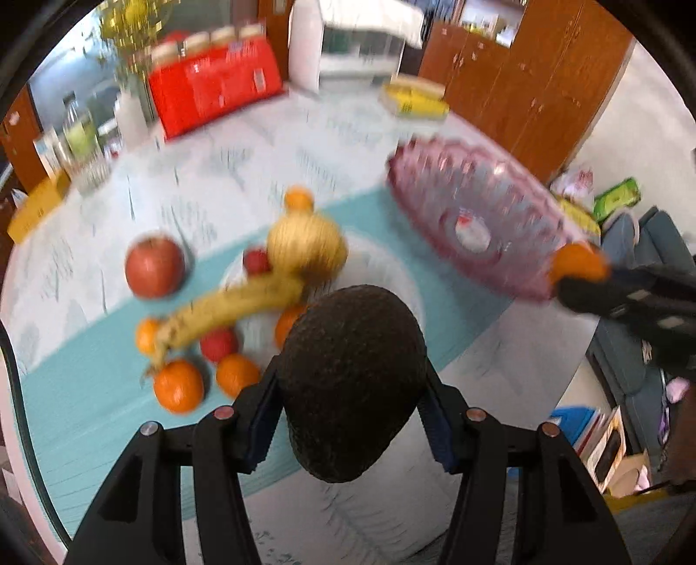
1. What's the range from the camera to the point at (142, 184)?
about 31.6 cm
2. how far is the point at (563, 265) from the point at (282, 108) in real life
about 58.1 cm
3. How far off is the point at (436, 108) from whoever took this picture?
about 47.2 cm
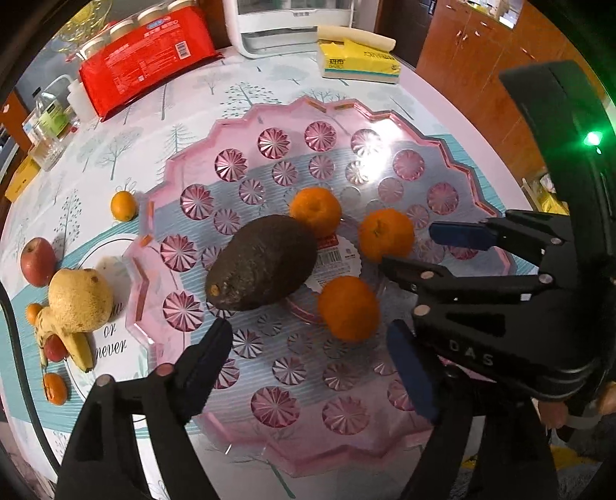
4. What's the range from the camera to the point at (146, 310)?
about 11.5 cm
5. how far is the point at (146, 310) from the point at (246, 80) in real life
about 38.4 cm
6. How far off is the point at (135, 125) from whoever took this picture?
about 27.2 cm
